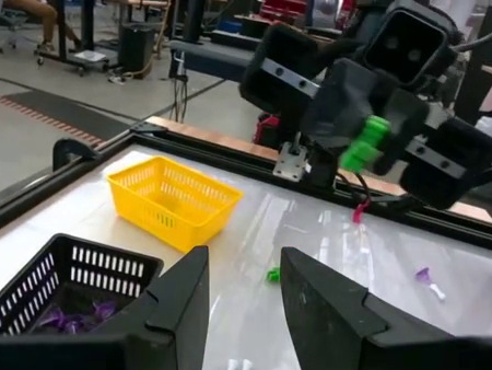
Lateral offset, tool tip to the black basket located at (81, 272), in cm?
14.4 cm to the left
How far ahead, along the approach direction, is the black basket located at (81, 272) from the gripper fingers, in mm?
212 mm
